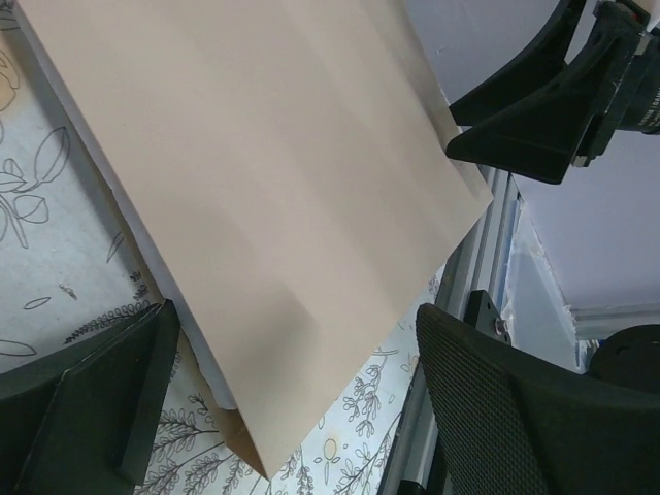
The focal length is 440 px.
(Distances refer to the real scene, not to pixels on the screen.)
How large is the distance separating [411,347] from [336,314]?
100mm

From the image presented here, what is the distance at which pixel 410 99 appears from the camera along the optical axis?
1.025ft

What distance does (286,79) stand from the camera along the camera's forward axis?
0.697ft

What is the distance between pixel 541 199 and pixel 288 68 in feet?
1.380

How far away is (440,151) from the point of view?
330 mm

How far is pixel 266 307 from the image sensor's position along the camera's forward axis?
0.552 ft

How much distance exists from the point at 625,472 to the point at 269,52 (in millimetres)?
204

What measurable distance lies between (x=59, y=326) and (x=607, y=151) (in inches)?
20.64

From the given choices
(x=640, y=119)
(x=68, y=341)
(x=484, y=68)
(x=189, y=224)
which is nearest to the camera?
(x=68, y=341)

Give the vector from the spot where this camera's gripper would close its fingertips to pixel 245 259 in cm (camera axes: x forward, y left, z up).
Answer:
(1.8, 1.9, 1.6)

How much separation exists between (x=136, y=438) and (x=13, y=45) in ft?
0.396

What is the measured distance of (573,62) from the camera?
27.7cm

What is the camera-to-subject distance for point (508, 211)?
1.607 ft

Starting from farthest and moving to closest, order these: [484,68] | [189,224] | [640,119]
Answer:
[484,68] > [640,119] > [189,224]

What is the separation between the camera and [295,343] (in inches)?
6.89

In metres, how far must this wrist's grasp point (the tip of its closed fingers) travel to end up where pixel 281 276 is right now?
0.031

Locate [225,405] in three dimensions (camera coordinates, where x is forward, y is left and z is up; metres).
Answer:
(0.152, 0.037, -0.055)

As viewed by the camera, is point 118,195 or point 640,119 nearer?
point 118,195

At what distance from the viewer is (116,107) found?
140 mm

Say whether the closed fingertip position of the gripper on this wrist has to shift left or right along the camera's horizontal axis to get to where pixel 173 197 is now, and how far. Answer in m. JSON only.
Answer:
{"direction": "left", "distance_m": 0.041}

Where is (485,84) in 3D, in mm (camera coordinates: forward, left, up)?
(357, -121, 128)

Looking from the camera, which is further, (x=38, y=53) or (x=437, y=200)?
(x=437, y=200)

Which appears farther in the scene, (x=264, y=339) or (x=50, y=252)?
(x=264, y=339)

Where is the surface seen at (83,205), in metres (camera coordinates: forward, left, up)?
(0.135, 0.078, 0.013)

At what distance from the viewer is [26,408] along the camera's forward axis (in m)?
0.065

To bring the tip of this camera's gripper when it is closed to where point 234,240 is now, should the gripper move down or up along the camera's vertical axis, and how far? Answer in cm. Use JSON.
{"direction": "up", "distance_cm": 2.3}

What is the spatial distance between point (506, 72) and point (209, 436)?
32.9cm
